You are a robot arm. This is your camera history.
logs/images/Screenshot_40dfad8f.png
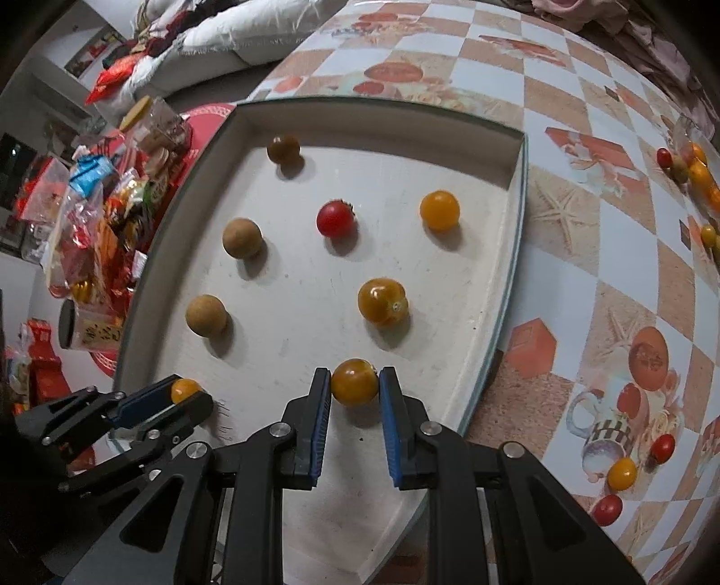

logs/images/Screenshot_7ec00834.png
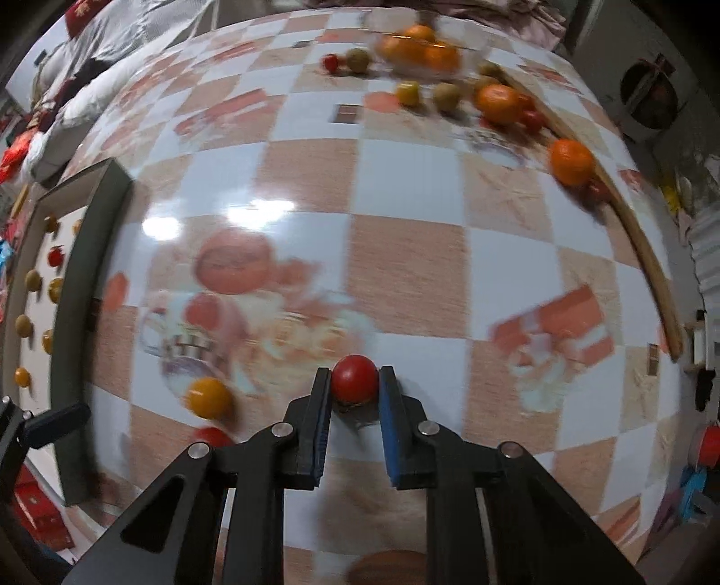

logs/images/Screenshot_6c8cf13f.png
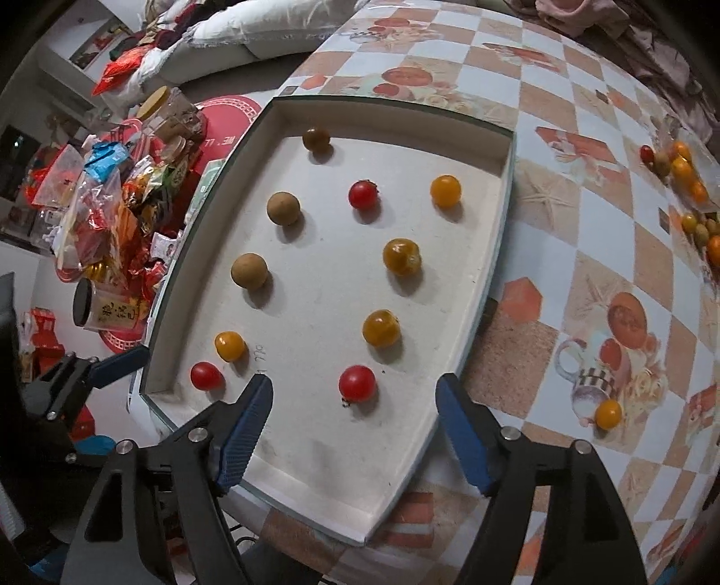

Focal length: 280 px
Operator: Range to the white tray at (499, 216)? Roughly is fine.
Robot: Roughly 15 centimetres.
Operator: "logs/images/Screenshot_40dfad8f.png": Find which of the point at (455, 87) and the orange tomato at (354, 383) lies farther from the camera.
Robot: The point at (455, 87).
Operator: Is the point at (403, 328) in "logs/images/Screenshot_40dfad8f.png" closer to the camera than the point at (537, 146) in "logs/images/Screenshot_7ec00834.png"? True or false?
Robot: True.
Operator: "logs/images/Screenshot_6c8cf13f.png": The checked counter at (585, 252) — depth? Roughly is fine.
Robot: Roughly 15 centimetres.
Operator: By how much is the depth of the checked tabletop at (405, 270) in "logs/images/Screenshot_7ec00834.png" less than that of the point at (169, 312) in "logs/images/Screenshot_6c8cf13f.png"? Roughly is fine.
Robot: 5 centimetres.
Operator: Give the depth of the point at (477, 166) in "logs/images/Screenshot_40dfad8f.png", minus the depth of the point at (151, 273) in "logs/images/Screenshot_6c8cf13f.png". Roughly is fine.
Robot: -27 centimetres.
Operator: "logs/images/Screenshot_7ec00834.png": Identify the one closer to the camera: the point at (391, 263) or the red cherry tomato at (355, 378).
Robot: The red cherry tomato at (355, 378).
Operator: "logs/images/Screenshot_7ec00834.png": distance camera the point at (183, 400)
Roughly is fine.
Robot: Roughly 13 centimetres.
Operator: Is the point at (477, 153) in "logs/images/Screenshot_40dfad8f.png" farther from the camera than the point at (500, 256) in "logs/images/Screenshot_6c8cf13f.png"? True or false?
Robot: False.
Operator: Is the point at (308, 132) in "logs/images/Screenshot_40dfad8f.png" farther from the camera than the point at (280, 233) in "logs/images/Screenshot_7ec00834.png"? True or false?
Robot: True.
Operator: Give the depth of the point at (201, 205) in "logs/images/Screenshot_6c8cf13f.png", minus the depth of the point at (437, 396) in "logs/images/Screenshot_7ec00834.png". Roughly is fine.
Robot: 6 centimetres.
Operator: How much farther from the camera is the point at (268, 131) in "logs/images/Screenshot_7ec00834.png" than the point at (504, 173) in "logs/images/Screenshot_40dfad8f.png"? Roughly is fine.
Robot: 3 centimetres.
